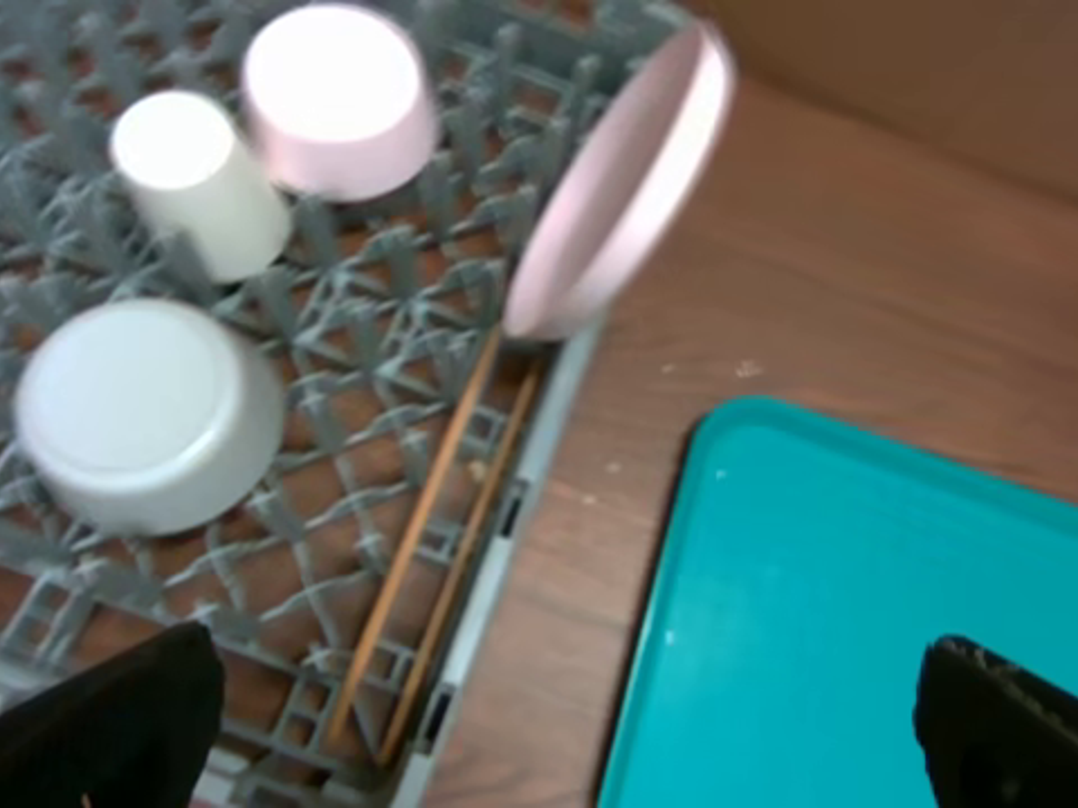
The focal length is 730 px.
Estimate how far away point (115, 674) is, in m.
0.07
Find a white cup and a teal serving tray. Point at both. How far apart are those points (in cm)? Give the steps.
White cup: at (149, 391), depth ≈ 33.2 cm
Teal serving tray: at (852, 548), depth ≈ 46.4 cm
Difference in the image plane ≈ 38.4 cm
Depth difference = 46.4 - 33.2 = 13.2 cm
Total distance = sqrt(difference in the image plane^2 + depth difference^2) = sqrt(38.4^2 + 13.2^2) = 40.6 cm
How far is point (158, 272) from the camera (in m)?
0.44
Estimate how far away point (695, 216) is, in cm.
53.5
